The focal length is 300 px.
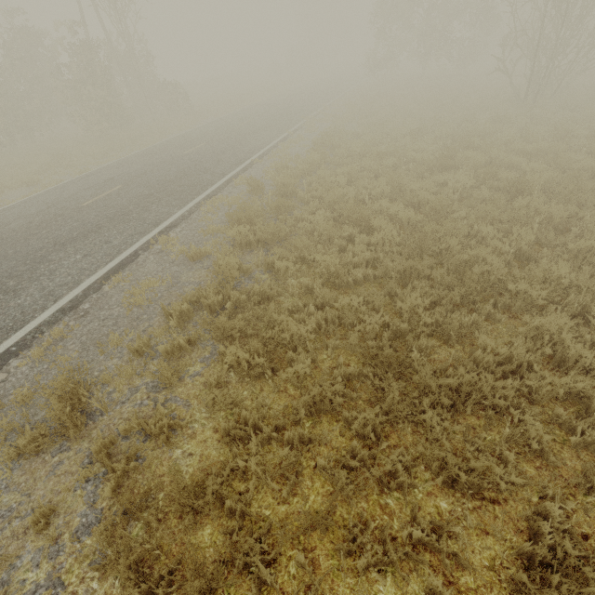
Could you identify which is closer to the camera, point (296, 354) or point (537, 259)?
point (296, 354)

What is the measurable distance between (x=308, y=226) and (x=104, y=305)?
15.8ft

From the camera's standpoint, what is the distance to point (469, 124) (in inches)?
503

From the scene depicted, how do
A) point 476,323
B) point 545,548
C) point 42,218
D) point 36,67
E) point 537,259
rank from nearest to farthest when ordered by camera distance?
point 545,548 < point 476,323 < point 537,259 < point 42,218 < point 36,67

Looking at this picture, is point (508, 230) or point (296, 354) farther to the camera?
point (508, 230)

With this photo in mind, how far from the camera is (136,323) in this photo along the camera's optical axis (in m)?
5.45

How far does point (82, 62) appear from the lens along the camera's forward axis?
1859 centimetres

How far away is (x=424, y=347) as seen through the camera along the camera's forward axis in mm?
4367

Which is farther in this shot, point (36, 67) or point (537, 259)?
point (36, 67)

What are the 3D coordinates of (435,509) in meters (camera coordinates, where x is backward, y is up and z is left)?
(-3.09, -2.20, -1.43)

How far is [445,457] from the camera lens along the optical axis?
316 centimetres

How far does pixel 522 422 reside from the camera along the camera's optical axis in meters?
3.37

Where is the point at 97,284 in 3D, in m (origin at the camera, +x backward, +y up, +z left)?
(-6.37, 0.27, 4.29)

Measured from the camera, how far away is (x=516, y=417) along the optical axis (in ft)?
10.2

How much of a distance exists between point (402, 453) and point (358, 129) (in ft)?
51.5

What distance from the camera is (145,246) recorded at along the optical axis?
7.51 meters

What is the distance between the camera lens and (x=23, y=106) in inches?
711

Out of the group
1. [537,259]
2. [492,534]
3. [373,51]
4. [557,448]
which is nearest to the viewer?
[492,534]

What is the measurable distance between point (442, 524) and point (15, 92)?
2798 cm

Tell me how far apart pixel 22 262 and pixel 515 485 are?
33.0 feet

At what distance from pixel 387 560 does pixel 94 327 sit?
5613 millimetres

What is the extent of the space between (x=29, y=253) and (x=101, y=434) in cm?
616

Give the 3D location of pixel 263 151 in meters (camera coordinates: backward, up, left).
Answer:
(-13.45, 6.62, 1.53)
